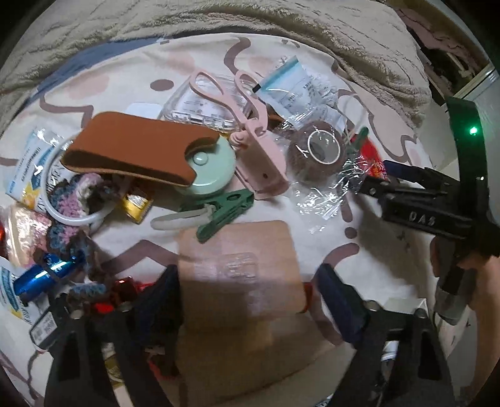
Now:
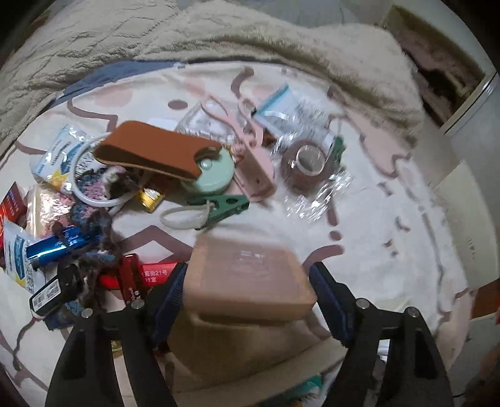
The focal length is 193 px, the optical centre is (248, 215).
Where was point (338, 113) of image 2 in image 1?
[345, 91]
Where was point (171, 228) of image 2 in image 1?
[165, 240]
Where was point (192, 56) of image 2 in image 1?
[176, 30]
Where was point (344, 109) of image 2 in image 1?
[350, 86]
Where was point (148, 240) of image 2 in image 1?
[141, 258]
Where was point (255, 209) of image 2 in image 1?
[262, 207]
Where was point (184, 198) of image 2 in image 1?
[177, 202]
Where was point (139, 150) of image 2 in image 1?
[115, 152]
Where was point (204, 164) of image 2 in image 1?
[198, 159]
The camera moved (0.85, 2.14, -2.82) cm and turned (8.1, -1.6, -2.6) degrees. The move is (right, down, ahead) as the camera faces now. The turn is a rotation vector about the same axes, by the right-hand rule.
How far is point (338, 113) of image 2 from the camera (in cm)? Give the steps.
Match in image 1: (345, 91)
Lens distortion: too large to triangulate
Depth ≈ 26.9 cm
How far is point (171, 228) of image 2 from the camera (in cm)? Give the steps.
Match in image 1: (165, 240)
Lens distortion: too large to triangulate
Depth ≈ 14.8 cm
